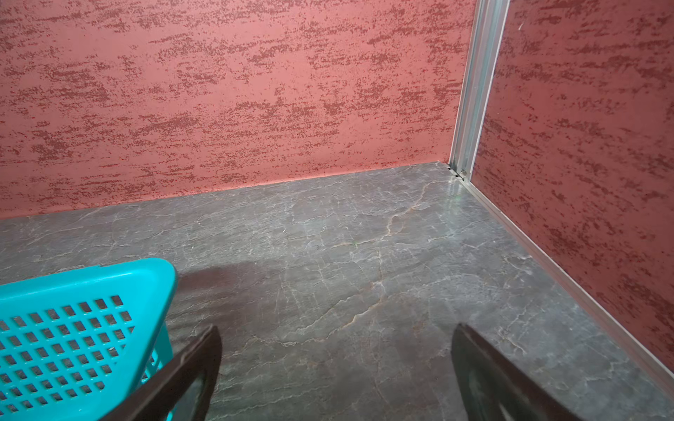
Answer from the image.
Give me the depth of pixel 282,339. Measure in centimeters. A rough figure will do. Just the number.
=> 22
What's the distance to pixel 475,268 from the camera position (centimeters)? A rough figure will do. Just the number.
=> 26
I need to know: is pixel 569,319 nearer the camera than pixel 55,18 is?
=> yes
Need depth of pixel 384,313 from the camera. Measure in centimeters. A rough figure will do. Just the number.
=> 23
In this photo, does pixel 76,373 lie less than 37 centimetres from the point the shot was taken from?
=> yes
What is the depth value of pixel 584,214 (centimeters)? A rough figure will do. Just the number.
=> 27
